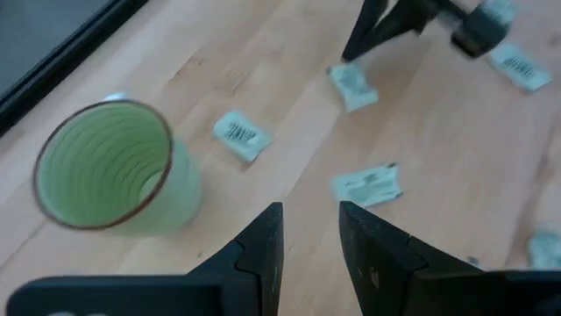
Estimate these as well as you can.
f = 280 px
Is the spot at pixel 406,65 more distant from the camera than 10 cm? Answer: Yes.
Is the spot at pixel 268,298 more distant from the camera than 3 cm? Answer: Yes.
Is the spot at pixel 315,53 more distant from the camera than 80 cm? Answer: No.
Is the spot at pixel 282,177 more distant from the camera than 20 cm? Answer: Yes.
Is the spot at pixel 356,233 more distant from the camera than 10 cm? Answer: No.
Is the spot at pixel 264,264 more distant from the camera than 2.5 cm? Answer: Yes.
